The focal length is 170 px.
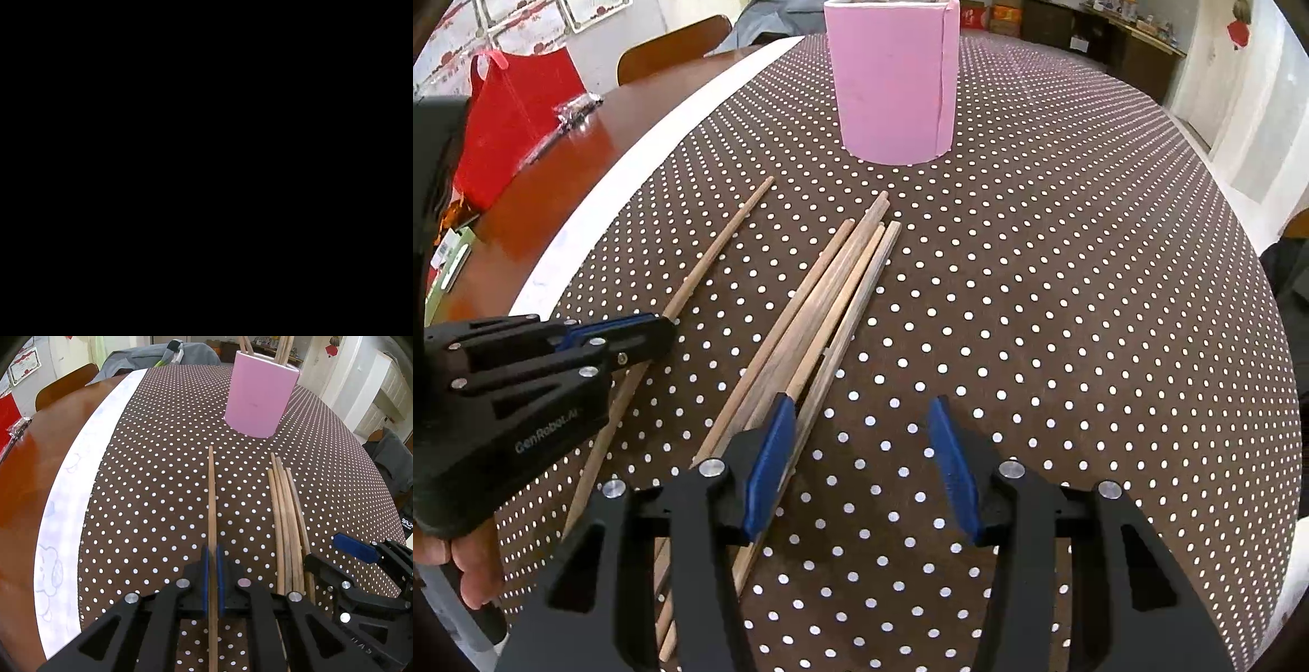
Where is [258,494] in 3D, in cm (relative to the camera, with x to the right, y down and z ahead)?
(5.0, -0.9, 15.1)

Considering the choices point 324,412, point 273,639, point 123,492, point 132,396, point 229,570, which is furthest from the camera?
point 324,412

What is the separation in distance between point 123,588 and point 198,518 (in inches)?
3.24

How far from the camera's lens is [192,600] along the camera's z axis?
0.221 feet

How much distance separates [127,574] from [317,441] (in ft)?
1.029

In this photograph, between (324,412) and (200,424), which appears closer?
(200,424)

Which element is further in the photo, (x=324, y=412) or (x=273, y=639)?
(x=324, y=412)

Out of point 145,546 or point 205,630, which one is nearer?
point 205,630

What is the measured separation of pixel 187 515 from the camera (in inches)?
5.32

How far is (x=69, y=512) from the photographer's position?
0.409ft

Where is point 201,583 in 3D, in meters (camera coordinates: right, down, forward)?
(-0.003, 0.041, 0.079)

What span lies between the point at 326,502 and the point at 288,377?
14.7cm

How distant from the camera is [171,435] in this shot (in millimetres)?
186

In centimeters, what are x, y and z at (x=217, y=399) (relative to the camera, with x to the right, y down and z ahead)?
(1.8, -18.2, 24.3)

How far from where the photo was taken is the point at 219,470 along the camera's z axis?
162 millimetres

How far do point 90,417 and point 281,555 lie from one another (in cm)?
34.4

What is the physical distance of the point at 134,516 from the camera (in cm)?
13.0

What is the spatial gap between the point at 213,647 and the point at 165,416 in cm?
26.1

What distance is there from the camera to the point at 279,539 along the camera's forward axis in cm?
12.7

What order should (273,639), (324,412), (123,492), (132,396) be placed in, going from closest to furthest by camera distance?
(273,639), (123,492), (132,396), (324,412)

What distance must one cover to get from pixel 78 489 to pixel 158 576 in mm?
127

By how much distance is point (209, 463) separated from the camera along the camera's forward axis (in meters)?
0.163

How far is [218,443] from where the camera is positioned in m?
0.182
